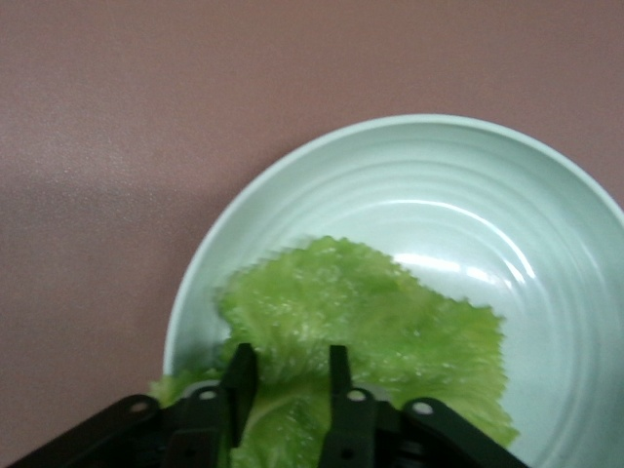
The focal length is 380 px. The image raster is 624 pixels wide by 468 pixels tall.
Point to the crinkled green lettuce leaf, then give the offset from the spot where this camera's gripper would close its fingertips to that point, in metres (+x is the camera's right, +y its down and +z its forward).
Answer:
[366, 327], offset (0.030, -0.027, -0.016)

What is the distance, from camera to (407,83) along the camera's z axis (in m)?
0.168

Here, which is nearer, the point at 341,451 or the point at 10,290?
the point at 341,451

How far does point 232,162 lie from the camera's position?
16.3 centimetres

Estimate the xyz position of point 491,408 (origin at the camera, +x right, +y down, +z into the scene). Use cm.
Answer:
(6.8, 6.6, 14.5)

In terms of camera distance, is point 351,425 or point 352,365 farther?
point 352,365

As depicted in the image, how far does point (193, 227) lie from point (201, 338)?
0.047 meters

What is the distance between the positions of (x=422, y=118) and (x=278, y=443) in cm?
13.5

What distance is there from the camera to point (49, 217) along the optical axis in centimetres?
15.8

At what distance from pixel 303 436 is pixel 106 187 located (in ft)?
0.421

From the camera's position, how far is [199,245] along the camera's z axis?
16.3cm

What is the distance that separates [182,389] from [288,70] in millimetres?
136

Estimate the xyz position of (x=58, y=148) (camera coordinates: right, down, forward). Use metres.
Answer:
(-0.108, -0.038, 0.158)

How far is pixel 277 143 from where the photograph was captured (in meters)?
0.164

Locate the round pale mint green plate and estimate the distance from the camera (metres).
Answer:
[546,214], 0.158 metres

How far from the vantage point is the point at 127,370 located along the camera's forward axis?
0.531 feet

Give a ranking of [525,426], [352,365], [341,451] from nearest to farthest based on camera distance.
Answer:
1. [341,451]
2. [352,365]
3. [525,426]

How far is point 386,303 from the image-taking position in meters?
0.150

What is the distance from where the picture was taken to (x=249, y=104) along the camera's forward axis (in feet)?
0.534
